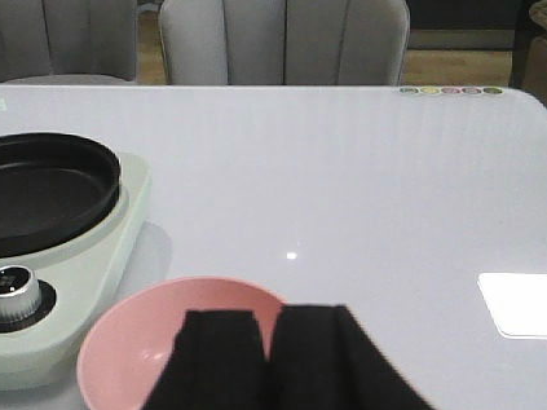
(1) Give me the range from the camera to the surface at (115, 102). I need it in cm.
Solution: 82 cm
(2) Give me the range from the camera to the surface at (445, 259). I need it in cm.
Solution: 55 cm
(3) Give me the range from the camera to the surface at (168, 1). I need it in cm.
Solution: 120 cm
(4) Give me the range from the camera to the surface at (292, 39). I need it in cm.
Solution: 129 cm
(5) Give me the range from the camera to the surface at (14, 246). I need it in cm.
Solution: 43 cm
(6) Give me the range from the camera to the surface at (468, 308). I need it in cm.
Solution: 49 cm
